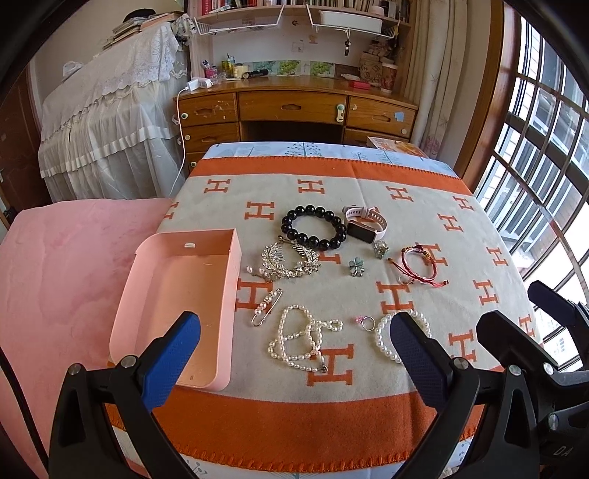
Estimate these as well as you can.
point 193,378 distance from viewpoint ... 0.191 meters.
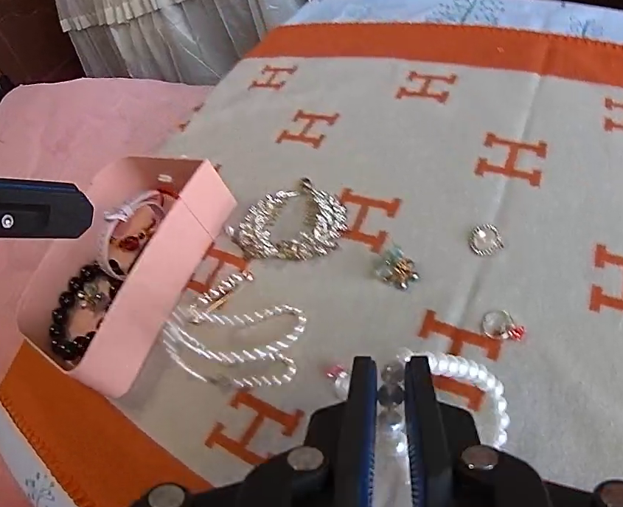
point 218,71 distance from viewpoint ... 1.541 meters.
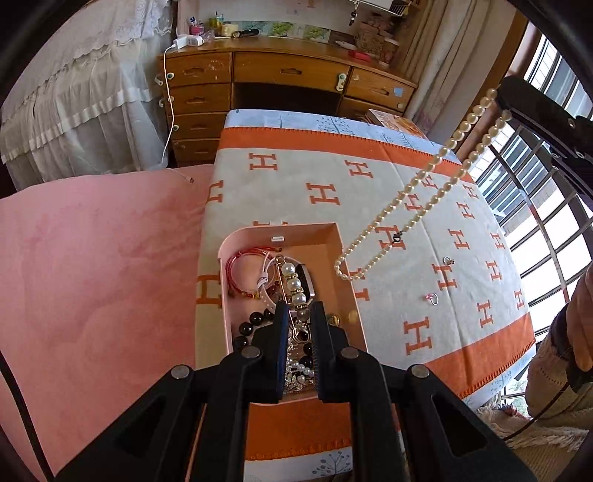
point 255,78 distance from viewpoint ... 0.756 meters.
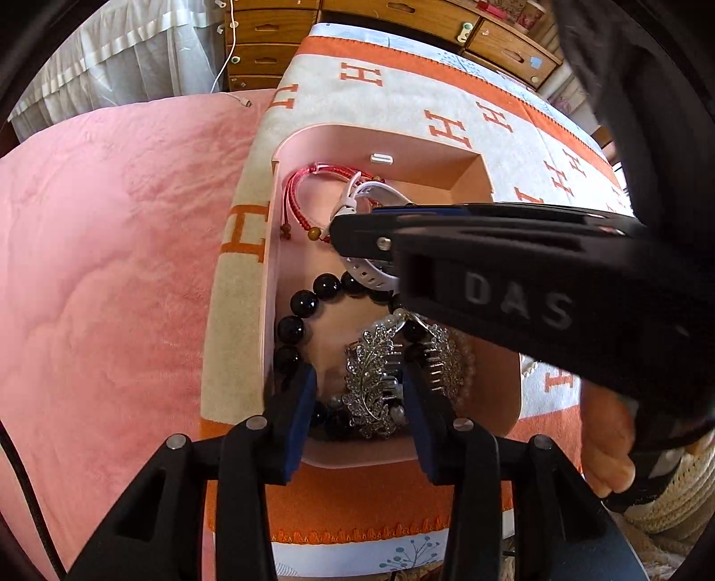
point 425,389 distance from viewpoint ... 0.097 meters.
